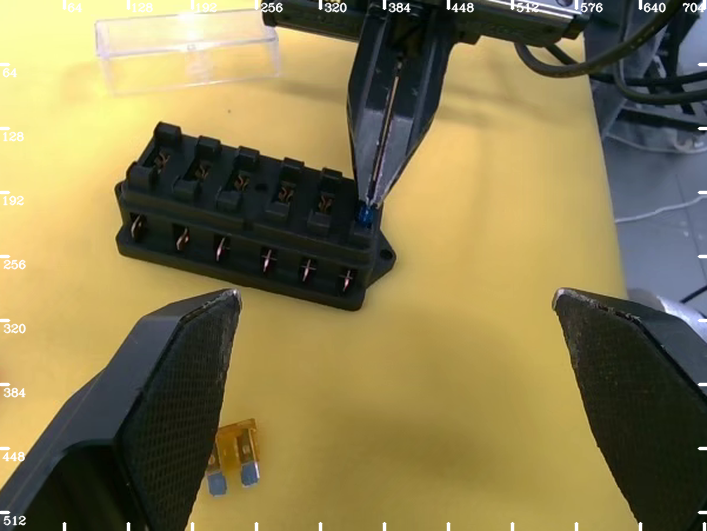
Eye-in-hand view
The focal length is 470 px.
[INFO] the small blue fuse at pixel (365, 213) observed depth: 6.2 inches.
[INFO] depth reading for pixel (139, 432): 2.4 inches.
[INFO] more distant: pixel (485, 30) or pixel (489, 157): Pixel (489, 157).
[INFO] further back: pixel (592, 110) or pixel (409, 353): Pixel (592, 110).
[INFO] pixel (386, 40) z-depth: 6.3 inches.
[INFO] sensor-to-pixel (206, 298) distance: 3.7 inches.
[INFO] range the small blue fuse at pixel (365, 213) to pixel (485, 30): 3.2 inches.
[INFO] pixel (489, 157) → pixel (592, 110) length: 3.6 inches.
